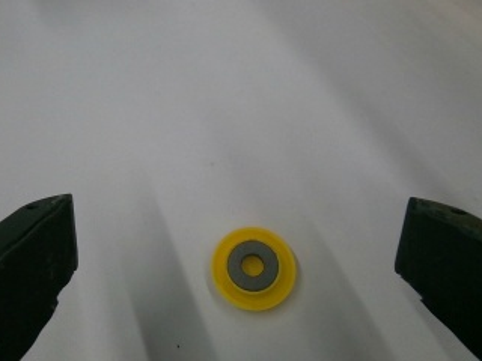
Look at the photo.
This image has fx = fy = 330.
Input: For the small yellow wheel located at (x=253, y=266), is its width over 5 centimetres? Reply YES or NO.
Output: NO.
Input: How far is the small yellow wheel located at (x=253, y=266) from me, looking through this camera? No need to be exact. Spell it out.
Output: Twelve centimetres.
